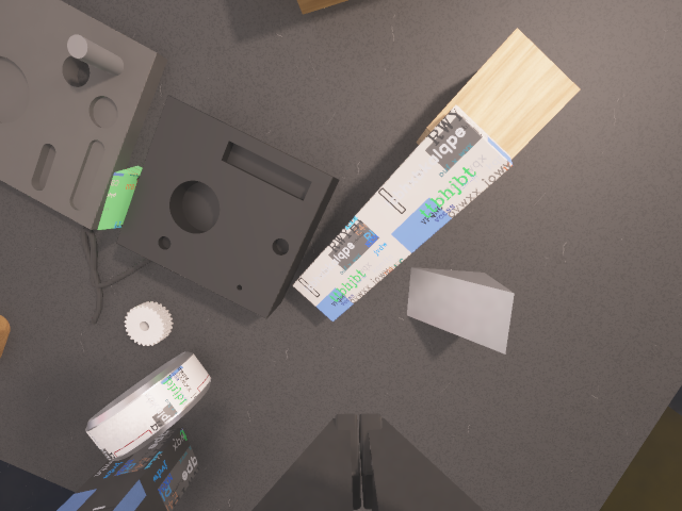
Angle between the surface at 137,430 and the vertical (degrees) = 69
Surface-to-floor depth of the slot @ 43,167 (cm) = 0.7
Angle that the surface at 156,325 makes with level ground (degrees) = 1
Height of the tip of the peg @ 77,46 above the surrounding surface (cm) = 3.3
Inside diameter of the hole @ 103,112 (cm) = 2.4
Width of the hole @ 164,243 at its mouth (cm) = 1.0
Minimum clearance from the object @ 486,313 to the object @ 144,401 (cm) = 17.0
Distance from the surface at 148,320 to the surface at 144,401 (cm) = 8.0
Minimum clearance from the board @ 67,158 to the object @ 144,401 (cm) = 12.8
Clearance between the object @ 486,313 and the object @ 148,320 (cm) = 20.6
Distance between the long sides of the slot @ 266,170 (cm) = 1.4
